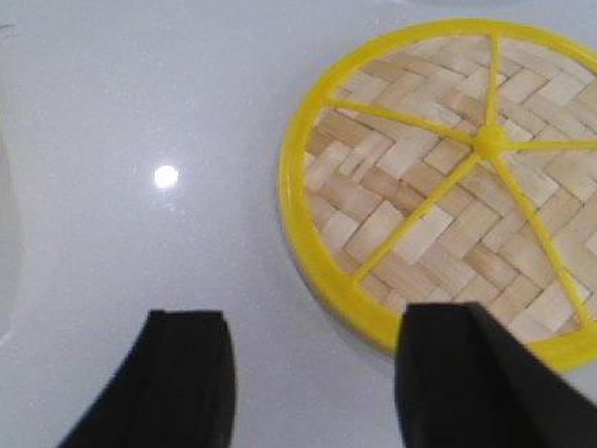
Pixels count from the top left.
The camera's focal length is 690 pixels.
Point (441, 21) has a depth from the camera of 0.427 m.
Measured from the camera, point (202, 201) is 0.399 m away.
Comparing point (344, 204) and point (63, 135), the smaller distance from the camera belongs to point (344, 204).
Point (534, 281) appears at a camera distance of 0.339 m.
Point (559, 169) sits 0.358 m from the camera.
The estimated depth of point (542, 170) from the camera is 0.356 m.
